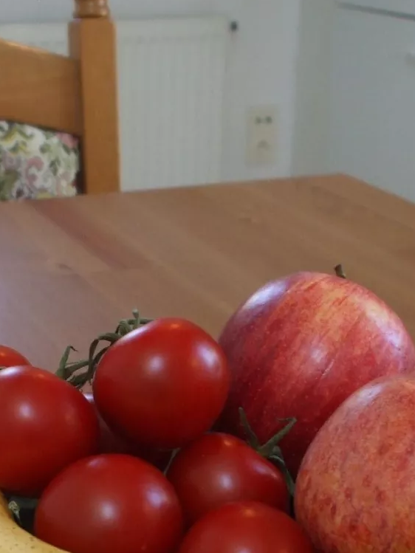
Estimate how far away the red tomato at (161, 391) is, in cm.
54.3
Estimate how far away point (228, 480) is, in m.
0.534
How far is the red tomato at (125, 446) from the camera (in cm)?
57.7
